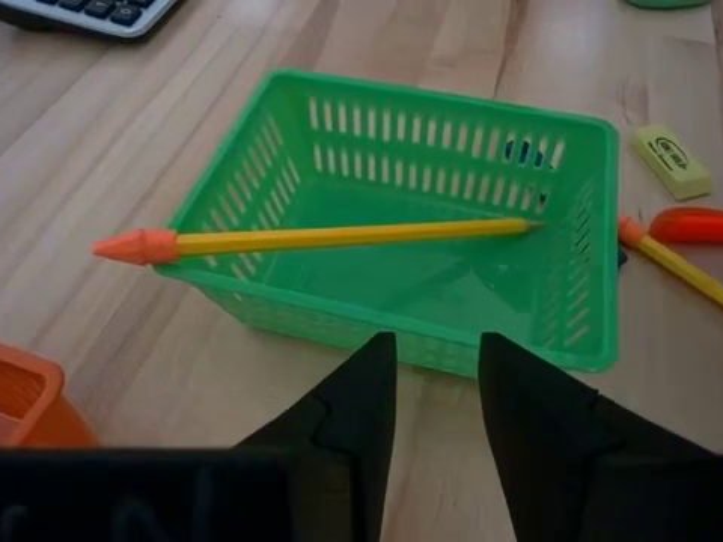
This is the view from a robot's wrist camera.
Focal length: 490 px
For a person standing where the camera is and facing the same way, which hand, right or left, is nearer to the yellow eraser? Right.
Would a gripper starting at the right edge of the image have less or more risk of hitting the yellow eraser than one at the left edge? More.
